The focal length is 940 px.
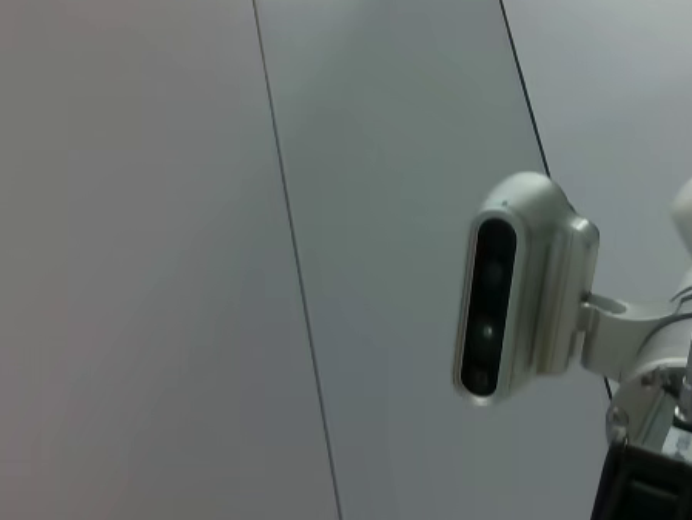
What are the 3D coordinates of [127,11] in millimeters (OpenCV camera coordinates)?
(-150, -171, 644)

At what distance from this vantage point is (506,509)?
2.447 ft

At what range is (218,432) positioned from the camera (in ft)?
1.89

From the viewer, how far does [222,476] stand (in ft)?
1.86

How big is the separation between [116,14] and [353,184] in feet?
0.74

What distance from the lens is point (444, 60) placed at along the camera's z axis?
0.92 m

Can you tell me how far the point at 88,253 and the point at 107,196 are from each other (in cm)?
4.2

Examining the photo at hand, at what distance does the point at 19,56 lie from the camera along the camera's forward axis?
0.57 metres

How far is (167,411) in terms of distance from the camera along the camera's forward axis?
0.56m

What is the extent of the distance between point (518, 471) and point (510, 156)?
0.33m

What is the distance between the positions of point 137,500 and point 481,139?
1.734 feet

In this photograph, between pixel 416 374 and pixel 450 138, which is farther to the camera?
pixel 450 138

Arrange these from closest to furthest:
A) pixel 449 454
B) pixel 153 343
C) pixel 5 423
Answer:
1. pixel 5 423
2. pixel 153 343
3. pixel 449 454

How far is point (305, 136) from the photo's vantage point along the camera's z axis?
2.405 feet

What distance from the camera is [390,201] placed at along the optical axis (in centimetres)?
78.0

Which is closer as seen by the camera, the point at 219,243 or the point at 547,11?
the point at 219,243

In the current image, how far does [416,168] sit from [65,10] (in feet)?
1.10

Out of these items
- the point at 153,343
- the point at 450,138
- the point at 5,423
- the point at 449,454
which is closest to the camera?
the point at 5,423

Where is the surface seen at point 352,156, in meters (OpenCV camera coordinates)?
(0.005, -0.085, 0.766)

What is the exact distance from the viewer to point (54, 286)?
533 mm

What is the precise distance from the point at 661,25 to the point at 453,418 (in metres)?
0.46

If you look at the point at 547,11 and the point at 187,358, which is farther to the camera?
the point at 547,11

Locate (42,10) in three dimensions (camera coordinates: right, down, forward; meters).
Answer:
(-0.191, -0.158, 0.593)
